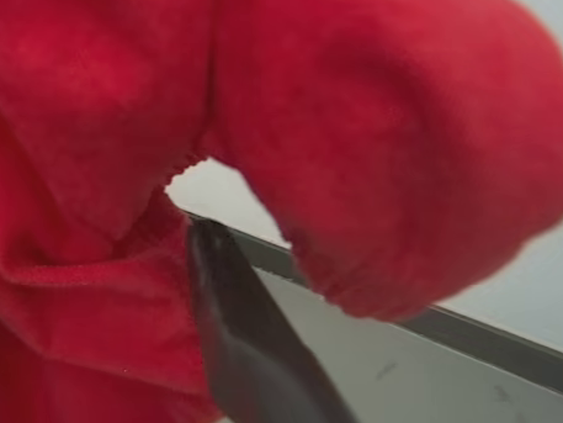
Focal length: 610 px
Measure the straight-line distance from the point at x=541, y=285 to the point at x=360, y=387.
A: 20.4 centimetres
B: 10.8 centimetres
A: 20.4 centimetres
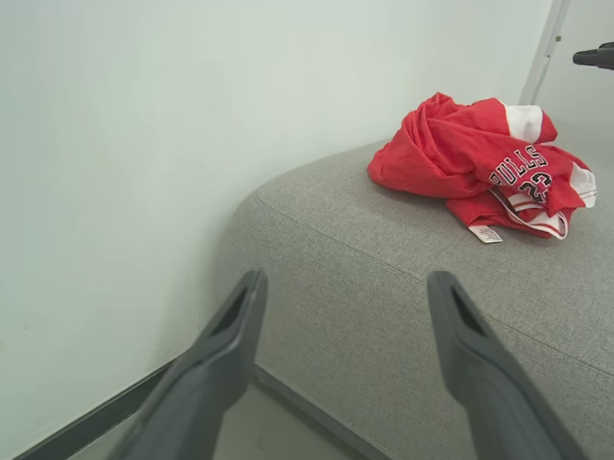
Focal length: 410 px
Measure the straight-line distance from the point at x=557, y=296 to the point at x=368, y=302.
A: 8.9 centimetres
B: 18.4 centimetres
B: 18.4 centimetres
